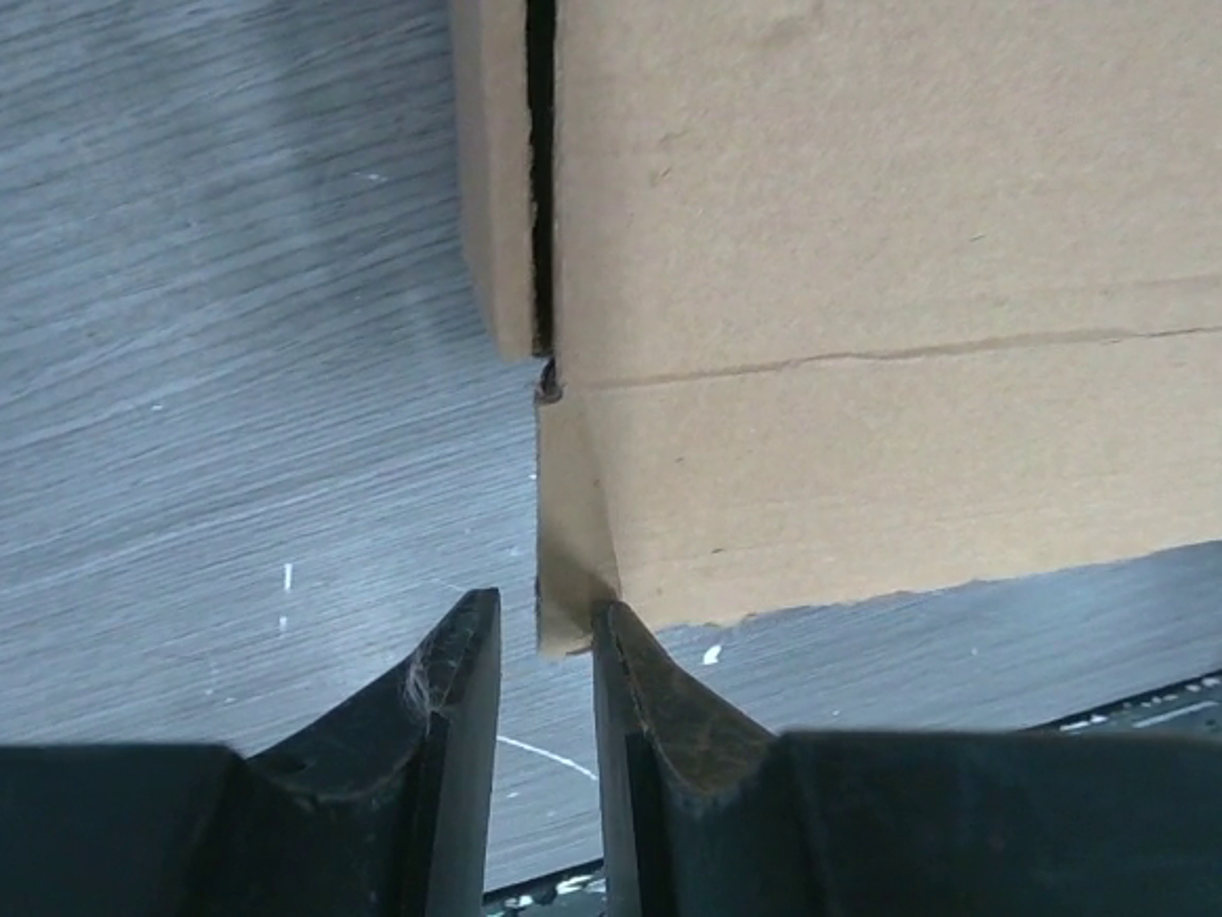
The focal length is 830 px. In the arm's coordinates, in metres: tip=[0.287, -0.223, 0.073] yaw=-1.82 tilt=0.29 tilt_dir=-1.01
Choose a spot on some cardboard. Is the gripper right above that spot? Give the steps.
Cardboard: at (882, 263)
Spot straight below the gripper: (537, 602)
Error right in the image ≈ 0.047 m
Error up in the image ≈ 0.064 m
Image right, in the arm's axes = (cos(yaw), sin(yaw)) = (cos(-1.82), sin(-1.82)) = (-0.247, -0.969)
Image up, in the arm's axes = (-sin(yaw), cos(yaw)) = (0.969, -0.247)
Move = error right × image right + error up × image up = 0.047 × (-0.247, -0.969) + 0.064 × (0.969, -0.247) = (0.050, -0.061) m
Target = tip + move = (0.287, -0.223) + (0.050, -0.061) = (0.337, -0.284) m
Distance to move = √(0.050² + (-0.061)²) = 0.079 m
Lined up (within 0.02 m)? 0.079 ≥ 0.02, so no
